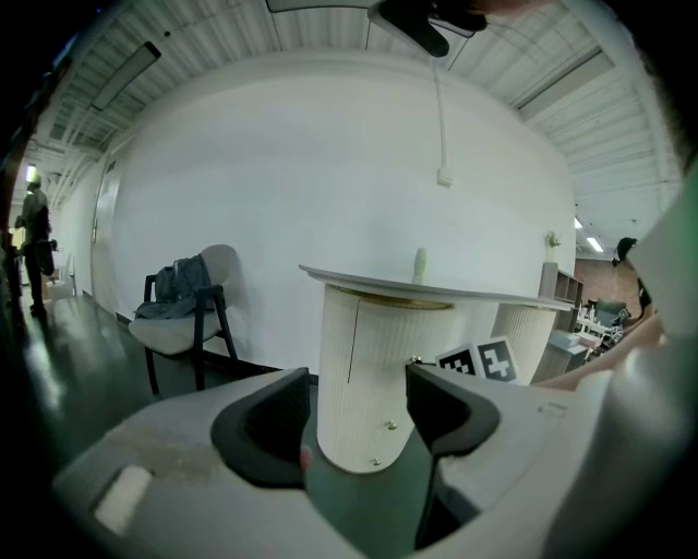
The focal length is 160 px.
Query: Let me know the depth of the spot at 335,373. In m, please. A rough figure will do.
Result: about 0.39 m
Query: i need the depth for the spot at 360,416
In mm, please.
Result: about 375 mm
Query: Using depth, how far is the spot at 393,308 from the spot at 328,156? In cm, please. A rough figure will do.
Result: about 86 cm
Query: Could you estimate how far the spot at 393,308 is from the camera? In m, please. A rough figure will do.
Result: about 0.31 m
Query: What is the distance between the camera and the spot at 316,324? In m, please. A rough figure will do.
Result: about 0.86 m
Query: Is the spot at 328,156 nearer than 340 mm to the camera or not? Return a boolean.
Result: false
